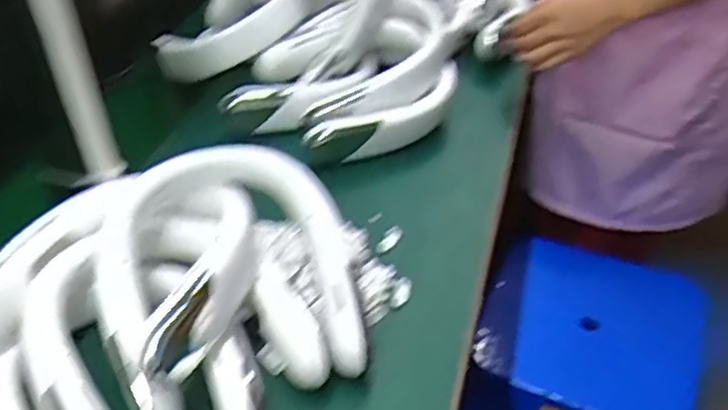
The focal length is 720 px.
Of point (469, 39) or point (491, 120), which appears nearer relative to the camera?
point (491, 120)

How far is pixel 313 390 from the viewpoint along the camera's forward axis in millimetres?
551

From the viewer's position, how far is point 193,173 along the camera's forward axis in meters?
0.601

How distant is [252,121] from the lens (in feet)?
2.675

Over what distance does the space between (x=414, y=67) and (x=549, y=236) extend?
1.345 feet

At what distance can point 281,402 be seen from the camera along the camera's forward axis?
551mm

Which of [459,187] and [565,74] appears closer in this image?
[459,187]

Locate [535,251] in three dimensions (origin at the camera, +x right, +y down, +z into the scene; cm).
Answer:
(26.6, 7.2, 110.7)

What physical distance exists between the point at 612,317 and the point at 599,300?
3.1cm

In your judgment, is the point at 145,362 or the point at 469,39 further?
the point at 469,39

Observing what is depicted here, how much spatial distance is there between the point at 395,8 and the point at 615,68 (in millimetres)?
286

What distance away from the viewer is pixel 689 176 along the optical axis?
992 mm

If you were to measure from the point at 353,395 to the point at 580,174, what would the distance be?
60.6cm

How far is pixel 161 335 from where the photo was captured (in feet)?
1.551

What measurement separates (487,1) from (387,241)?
0.452 meters

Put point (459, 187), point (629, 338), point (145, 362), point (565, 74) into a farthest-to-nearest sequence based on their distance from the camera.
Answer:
point (629, 338) → point (565, 74) → point (459, 187) → point (145, 362)

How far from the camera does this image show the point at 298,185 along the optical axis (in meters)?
0.578

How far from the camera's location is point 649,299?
3.624 feet

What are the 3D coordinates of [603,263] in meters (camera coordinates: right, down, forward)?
(0.371, 0.091, 1.108)

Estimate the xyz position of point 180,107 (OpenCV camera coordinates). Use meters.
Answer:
(-0.244, -0.130, 0.950)

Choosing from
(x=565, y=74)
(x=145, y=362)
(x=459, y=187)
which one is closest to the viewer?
(x=145, y=362)

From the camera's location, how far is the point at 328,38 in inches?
33.05

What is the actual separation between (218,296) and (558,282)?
0.706m
